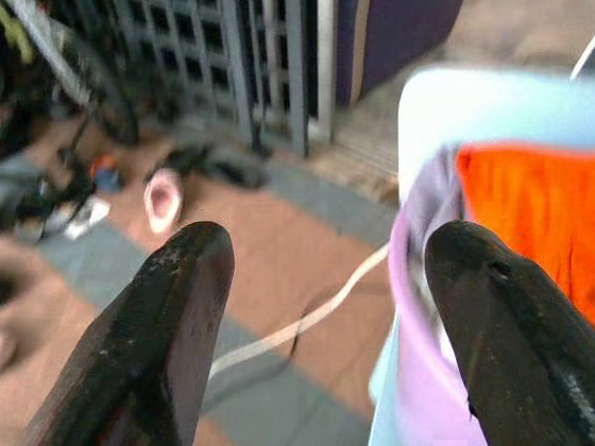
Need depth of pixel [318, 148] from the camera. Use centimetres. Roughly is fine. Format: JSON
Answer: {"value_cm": 136}
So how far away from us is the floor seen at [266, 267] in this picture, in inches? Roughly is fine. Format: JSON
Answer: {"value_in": 42}
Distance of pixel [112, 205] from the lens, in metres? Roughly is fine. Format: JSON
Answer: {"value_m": 1.24}
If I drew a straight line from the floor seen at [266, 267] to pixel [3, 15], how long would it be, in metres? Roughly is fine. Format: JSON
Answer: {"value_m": 1.34}
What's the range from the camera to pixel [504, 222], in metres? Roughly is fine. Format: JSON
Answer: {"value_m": 0.31}
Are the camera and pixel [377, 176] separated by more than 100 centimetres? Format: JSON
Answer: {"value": true}
